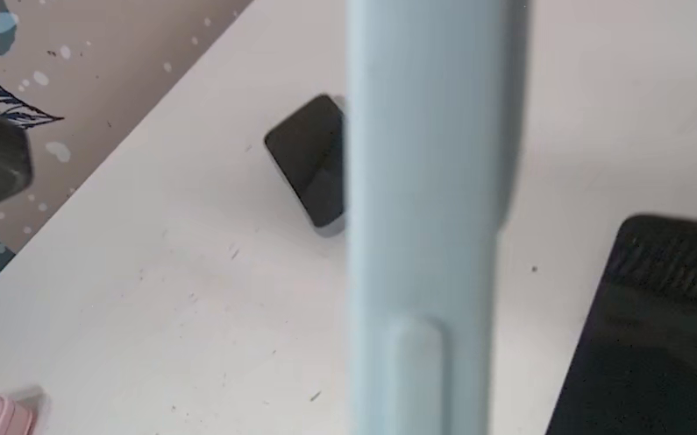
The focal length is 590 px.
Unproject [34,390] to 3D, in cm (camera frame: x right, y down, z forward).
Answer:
(-24.8, 13.2, 49.7)

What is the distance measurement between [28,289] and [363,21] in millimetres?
637

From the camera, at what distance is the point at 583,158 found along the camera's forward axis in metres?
0.379

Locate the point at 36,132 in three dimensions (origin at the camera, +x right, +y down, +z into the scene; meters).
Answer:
(-0.343, -0.085, 0.712)

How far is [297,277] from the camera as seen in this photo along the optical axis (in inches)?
17.14

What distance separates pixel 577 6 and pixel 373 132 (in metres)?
0.499

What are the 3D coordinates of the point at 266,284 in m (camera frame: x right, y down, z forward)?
(-0.058, 0.048, 0.447)

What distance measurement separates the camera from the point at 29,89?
0.699m

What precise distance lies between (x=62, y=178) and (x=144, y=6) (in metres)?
0.215

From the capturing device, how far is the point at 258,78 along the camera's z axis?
64.9 centimetres

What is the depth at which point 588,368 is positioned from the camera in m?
0.285

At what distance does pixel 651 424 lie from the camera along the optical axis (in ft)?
0.837

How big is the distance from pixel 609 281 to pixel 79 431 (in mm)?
380

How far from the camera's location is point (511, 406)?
0.300 m

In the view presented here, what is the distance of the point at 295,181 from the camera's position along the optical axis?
489 millimetres

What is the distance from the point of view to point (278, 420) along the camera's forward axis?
36.5 centimetres
